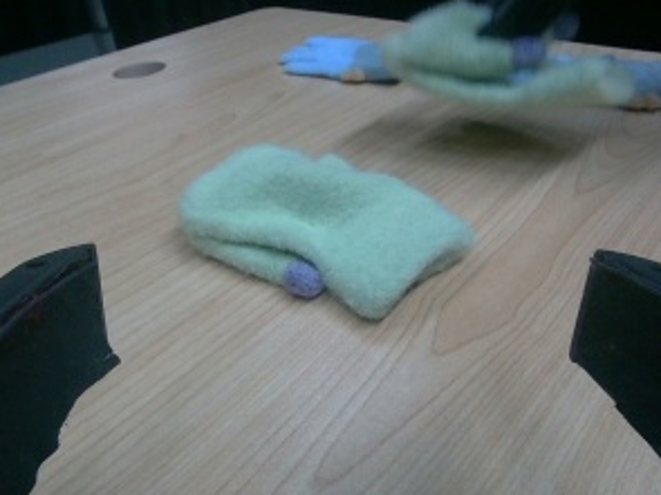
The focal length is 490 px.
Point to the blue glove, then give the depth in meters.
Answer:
(328, 54), 0.414 meters

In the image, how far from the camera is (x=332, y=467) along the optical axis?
135 millimetres

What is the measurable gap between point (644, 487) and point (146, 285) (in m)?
0.177

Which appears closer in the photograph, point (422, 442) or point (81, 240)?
point (422, 442)

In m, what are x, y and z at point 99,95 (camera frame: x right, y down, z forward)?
(-0.195, -0.129, 0.396)

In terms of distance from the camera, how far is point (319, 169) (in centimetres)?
21.3

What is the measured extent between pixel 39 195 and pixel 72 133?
0.091 metres

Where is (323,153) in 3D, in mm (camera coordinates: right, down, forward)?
(-4, -55, 288)

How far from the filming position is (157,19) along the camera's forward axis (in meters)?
1.613

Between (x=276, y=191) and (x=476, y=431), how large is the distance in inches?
4.65

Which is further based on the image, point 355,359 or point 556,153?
point 556,153

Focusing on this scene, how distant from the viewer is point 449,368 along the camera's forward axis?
0.161m

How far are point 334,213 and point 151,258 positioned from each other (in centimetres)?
8.5

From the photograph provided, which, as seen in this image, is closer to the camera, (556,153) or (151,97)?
(556,153)

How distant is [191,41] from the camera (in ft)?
1.722

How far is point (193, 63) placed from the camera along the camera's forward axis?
455 millimetres

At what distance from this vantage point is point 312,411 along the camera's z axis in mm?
149

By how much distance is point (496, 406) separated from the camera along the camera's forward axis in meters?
0.150
